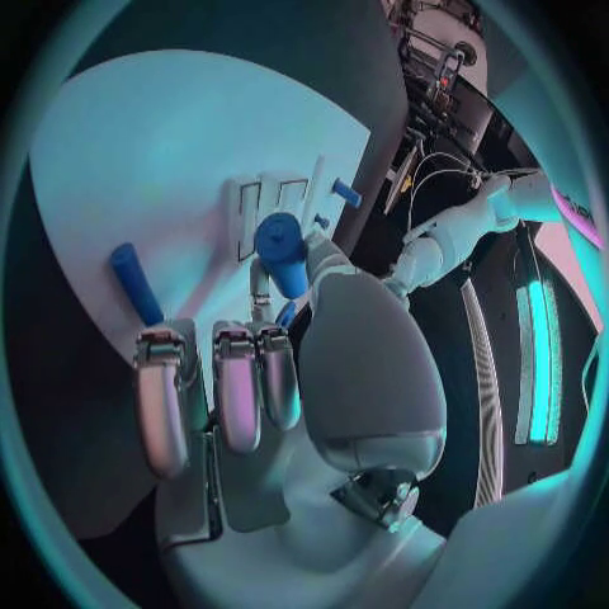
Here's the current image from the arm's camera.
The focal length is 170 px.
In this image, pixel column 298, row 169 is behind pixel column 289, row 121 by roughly four centimetres.
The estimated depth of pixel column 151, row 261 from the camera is eight centimetres.
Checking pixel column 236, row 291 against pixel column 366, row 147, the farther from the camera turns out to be pixel column 366, row 147.
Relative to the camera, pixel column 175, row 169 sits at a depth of seven centimetres.
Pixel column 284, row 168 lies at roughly fourteen centimetres from the camera.
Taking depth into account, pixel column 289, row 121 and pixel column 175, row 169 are ten centimetres apart.
